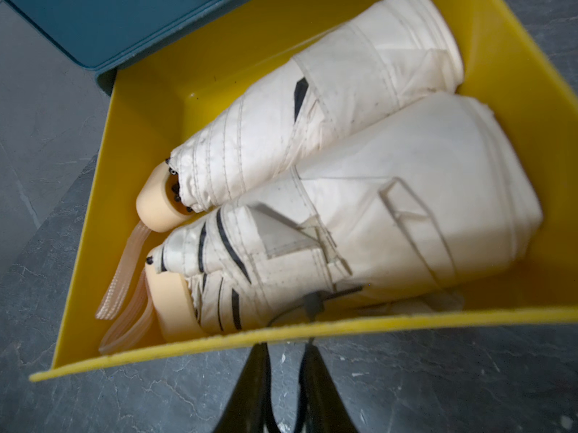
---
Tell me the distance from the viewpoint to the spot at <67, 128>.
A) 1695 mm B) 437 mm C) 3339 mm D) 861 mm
B
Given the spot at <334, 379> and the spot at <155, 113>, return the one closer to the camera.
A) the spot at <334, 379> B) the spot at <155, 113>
A
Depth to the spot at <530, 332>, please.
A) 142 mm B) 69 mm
A
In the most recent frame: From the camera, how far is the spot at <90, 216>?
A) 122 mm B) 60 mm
A
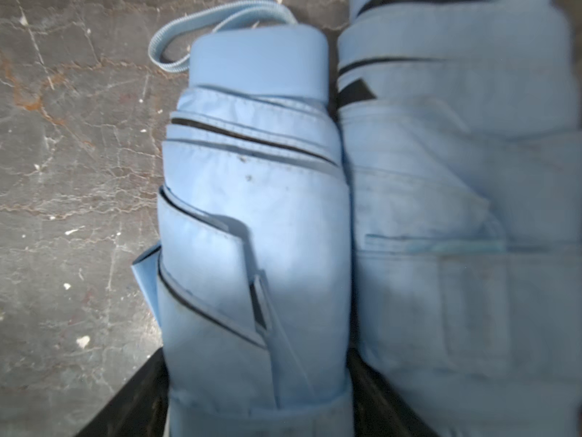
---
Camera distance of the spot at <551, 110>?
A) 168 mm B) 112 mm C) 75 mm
C
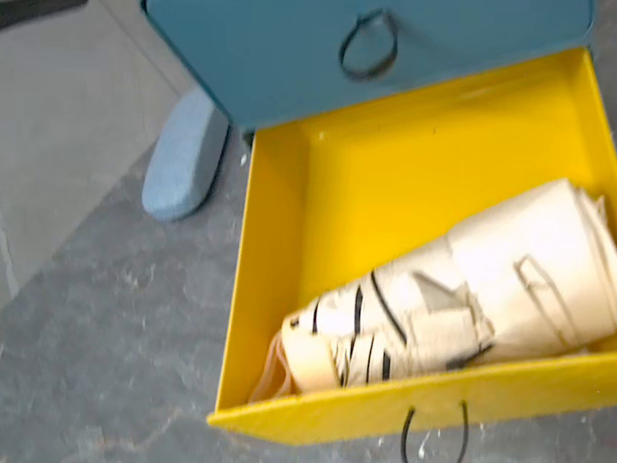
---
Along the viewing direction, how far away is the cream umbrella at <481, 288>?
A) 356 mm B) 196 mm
B
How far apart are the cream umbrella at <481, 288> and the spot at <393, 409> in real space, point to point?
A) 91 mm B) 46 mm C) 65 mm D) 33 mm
C
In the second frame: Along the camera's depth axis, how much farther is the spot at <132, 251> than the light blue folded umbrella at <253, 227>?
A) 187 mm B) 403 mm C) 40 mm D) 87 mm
C
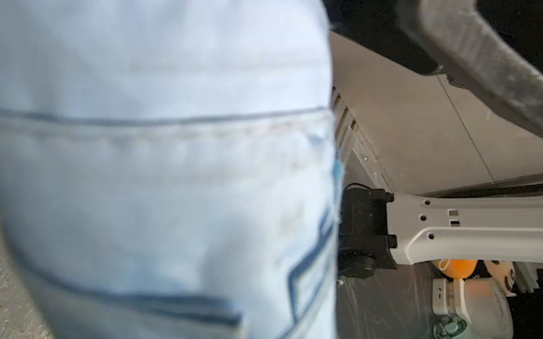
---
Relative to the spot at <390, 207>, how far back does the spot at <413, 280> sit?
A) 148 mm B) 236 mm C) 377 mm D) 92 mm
C
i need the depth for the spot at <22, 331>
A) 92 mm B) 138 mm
A
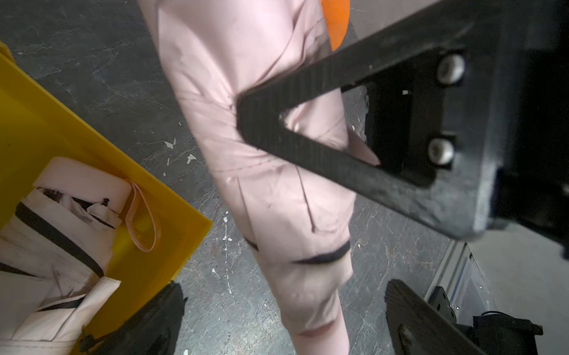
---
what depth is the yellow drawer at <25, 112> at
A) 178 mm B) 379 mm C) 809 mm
A
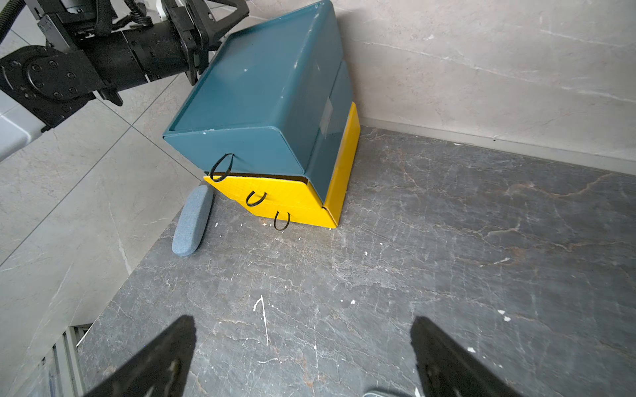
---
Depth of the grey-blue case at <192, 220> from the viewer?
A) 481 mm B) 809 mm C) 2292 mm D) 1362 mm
A
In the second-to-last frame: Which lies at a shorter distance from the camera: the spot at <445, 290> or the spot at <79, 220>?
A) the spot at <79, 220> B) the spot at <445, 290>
A
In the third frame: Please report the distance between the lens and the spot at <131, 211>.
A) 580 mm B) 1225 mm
A
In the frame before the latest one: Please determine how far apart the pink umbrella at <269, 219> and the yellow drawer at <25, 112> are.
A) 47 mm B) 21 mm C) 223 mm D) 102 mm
C
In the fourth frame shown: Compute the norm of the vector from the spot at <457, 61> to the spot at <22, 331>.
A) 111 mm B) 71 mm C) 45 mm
A
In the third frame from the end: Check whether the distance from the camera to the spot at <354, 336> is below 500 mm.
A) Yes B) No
B
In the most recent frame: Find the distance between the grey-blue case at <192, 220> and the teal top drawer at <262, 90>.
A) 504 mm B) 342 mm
B
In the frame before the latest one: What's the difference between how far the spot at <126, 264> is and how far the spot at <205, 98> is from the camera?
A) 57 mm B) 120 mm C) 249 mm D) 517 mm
B
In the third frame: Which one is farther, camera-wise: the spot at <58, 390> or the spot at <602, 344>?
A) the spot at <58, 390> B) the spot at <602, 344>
A
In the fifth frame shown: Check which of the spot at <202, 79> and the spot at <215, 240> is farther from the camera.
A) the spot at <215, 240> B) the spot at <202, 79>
A
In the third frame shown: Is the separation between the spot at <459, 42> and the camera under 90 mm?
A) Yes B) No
B
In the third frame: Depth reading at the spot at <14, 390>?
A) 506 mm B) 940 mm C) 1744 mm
A
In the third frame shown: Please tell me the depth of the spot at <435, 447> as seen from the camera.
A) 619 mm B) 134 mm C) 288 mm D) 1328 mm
C
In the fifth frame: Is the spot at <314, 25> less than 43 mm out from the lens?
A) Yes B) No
B
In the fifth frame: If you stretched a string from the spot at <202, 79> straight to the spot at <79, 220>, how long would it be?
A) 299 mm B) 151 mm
B
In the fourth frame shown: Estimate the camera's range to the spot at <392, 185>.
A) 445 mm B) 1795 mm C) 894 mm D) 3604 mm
C
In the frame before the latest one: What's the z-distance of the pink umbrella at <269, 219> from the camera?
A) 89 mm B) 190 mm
A
